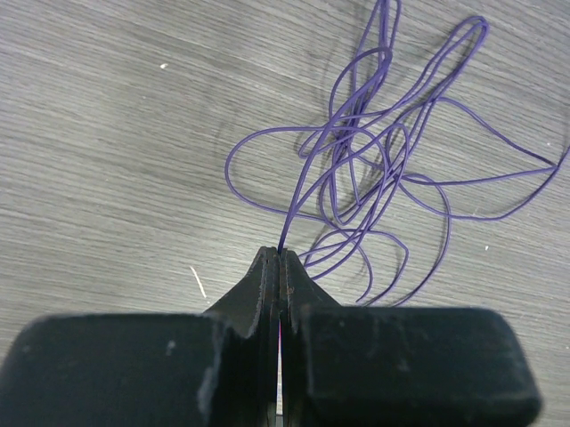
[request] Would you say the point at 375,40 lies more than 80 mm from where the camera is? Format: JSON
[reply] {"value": true}
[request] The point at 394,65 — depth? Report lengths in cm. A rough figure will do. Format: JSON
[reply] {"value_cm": 19}
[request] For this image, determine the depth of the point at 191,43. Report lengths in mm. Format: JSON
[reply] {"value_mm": 172}
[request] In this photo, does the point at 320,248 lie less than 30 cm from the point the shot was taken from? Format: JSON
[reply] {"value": true}
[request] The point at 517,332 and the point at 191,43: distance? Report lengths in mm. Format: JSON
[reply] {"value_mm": 316}
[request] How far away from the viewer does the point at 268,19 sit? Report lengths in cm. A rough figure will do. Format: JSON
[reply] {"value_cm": 17}
